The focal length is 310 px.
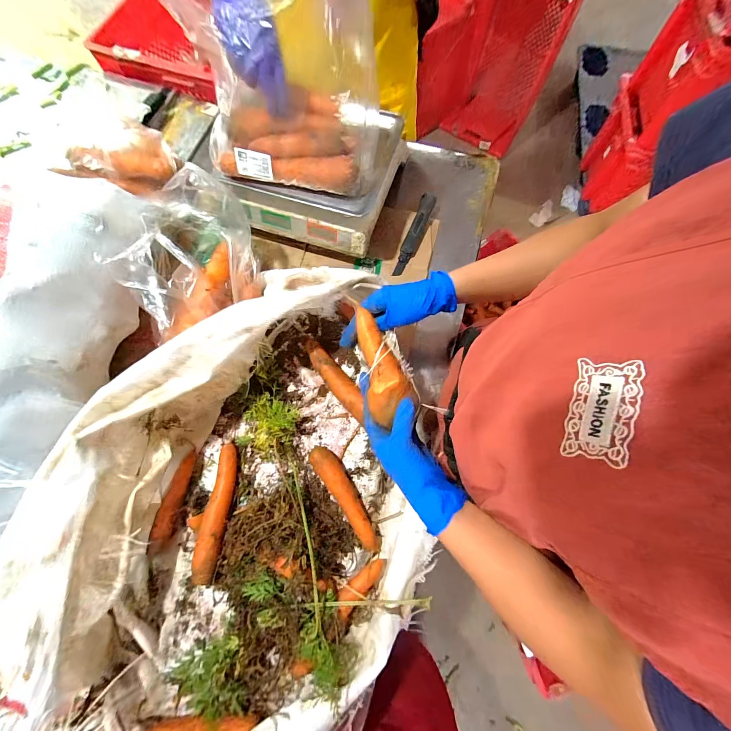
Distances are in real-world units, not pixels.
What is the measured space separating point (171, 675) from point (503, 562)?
0.469 m

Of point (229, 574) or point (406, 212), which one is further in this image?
point (406, 212)

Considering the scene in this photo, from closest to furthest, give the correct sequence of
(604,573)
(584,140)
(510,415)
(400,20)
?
(604,573)
(510,415)
(400,20)
(584,140)

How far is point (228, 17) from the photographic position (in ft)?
1.248

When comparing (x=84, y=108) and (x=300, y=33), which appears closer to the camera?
(x=300, y=33)

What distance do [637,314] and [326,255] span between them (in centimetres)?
53.8

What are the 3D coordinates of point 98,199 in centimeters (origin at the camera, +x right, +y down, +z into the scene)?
(-40.8, -25.4, 46.9)

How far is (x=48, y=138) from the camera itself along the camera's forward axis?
2.296 feet

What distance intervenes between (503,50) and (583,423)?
192.8 centimetres

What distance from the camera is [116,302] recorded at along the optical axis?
48.7 centimetres

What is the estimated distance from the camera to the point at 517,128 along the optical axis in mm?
1743

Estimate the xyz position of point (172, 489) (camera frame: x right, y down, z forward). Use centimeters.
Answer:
(-29.4, 18.9, 46.6)

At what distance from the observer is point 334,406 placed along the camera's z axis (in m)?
0.530

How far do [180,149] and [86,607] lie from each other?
0.872 metres

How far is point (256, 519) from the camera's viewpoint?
43.2 centimetres

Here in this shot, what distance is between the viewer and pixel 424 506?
0.338 metres

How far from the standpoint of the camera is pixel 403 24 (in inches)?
22.29

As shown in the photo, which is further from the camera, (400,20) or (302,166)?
(400,20)

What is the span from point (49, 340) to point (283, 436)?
336 mm

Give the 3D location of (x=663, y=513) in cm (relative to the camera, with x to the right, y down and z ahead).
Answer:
(14.2, 7.0, 14.6)

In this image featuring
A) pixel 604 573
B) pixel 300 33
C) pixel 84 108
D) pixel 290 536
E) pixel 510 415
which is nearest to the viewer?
pixel 604 573

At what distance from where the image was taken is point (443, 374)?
562 millimetres

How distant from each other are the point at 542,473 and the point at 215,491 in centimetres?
44.3
